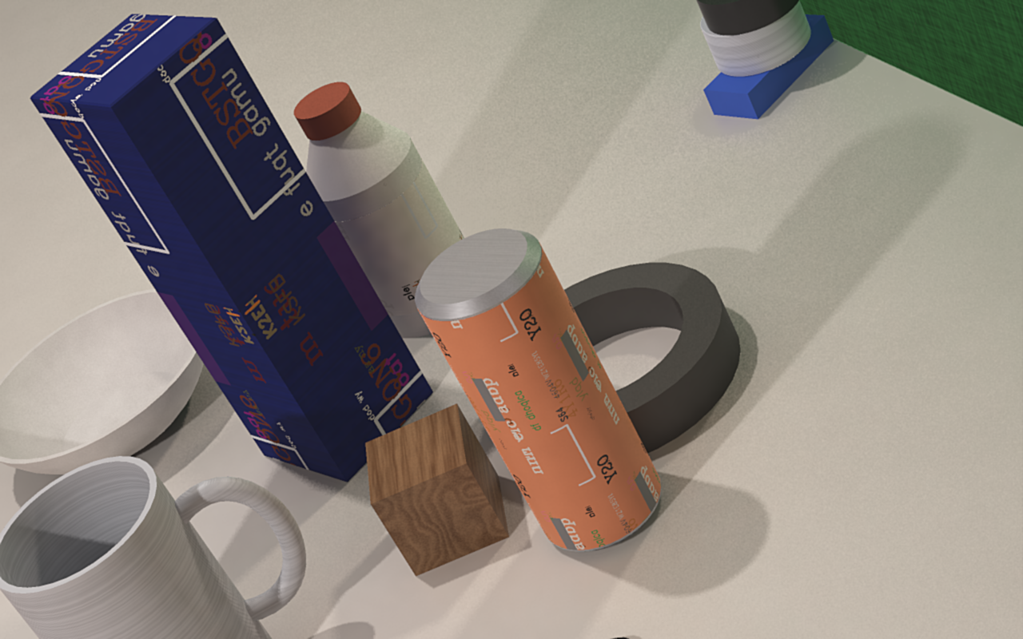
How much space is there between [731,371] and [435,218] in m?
0.19

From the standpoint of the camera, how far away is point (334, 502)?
0.90 m

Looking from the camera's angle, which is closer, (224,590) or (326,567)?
(224,590)

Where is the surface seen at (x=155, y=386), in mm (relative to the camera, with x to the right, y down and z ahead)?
(-191, 36, 1043)

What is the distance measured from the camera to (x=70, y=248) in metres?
1.24

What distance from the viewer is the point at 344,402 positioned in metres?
0.90

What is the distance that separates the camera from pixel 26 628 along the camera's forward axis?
92.2 centimetres

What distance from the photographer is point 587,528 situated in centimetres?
78.1

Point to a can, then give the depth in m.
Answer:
(539,388), 0.742 m

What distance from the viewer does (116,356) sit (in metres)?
1.07

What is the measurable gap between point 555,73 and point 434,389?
0.921 ft

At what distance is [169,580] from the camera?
764 millimetres

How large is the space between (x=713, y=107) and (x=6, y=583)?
458 millimetres

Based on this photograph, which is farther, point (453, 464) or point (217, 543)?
point (217, 543)

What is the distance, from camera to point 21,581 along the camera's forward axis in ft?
2.59

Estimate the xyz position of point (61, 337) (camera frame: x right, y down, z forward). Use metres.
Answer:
(-0.247, 0.010, 1.068)

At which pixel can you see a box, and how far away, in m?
(235,239), 0.842 m

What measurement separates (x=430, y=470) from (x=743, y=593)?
0.15m

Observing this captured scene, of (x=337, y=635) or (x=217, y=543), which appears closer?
(x=337, y=635)
